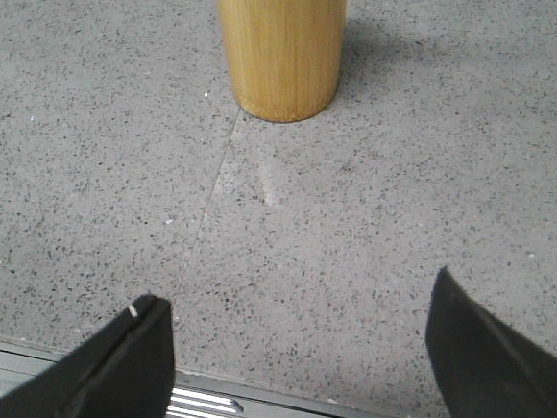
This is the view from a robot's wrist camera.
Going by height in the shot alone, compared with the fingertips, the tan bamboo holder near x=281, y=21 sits higher.
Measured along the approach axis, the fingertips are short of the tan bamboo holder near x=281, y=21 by 0.184 meters.
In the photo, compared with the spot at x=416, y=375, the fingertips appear higher.
